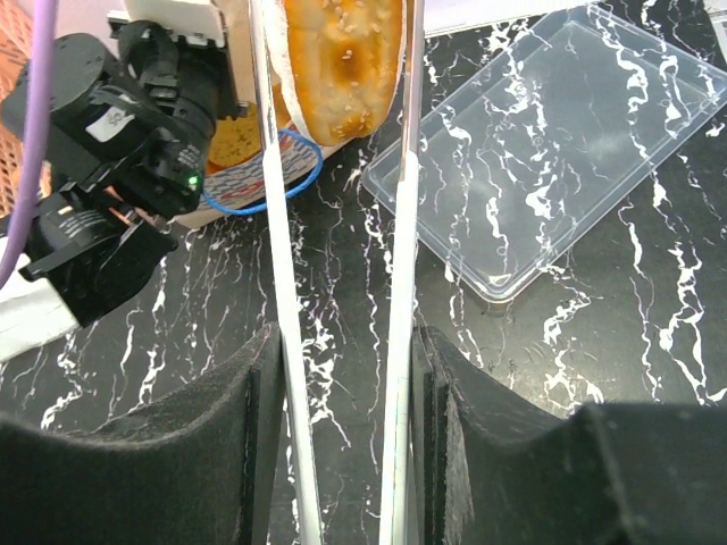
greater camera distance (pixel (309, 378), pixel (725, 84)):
Pixel (725, 84)
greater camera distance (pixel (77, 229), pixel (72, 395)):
Pixel (72, 395)
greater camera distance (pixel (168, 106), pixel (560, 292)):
Pixel (560, 292)
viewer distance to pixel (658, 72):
58 cm
